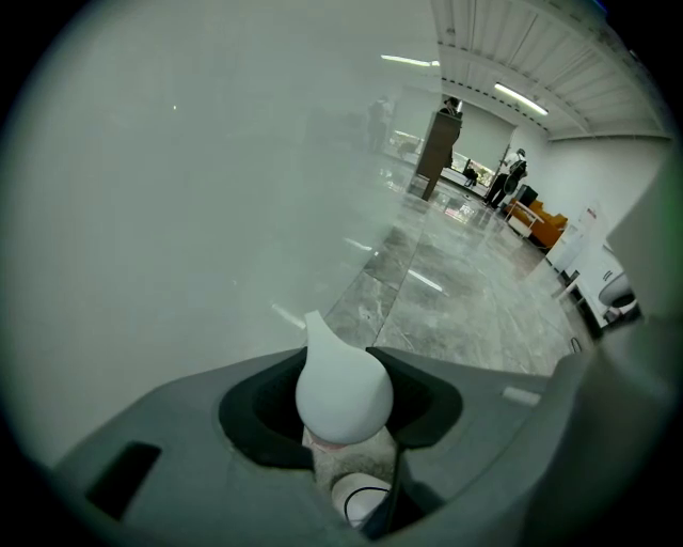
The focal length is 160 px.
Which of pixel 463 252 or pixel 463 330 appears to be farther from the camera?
pixel 463 252

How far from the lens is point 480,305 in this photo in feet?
1.579

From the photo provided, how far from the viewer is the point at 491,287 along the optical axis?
1.874 ft

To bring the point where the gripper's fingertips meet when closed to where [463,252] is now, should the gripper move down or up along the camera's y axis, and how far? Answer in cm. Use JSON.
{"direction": "up", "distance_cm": 13.8}

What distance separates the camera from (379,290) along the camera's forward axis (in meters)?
0.451

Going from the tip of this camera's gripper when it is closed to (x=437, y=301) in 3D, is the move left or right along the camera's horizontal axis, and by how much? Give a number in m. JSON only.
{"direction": "right", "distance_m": 0.289}

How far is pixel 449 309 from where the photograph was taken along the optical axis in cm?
44.2

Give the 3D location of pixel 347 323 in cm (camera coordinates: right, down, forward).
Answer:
(1.2, 12.7, 36.2)

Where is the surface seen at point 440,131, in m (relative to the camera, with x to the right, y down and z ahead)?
(0.777, -1.085, 0.929)

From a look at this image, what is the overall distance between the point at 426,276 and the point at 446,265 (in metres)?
0.168

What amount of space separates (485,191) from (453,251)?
5406mm

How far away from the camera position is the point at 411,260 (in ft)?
1.923

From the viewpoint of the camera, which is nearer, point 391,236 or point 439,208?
point 391,236

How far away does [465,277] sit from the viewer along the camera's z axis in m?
0.583

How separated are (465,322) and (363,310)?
13.32 inches

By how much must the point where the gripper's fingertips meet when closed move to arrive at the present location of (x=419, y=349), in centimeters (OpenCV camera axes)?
(17.6, 14.0, 22.7)

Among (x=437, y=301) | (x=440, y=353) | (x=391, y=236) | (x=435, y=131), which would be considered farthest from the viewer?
(x=435, y=131)

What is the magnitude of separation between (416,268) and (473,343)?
1.009ft

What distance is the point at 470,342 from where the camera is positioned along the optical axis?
1.198ft

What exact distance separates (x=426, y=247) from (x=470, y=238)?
55.5cm

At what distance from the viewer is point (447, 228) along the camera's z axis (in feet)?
3.091

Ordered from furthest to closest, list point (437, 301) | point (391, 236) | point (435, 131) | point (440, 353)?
point (435, 131) > point (391, 236) > point (437, 301) > point (440, 353)

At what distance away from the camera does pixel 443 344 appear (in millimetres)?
354

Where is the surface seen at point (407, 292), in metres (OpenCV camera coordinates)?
(0.196, 0.072, 0.464)

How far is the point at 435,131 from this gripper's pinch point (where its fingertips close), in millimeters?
1600

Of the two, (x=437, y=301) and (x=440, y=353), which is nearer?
(x=440, y=353)

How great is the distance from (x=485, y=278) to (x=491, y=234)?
1.027 meters
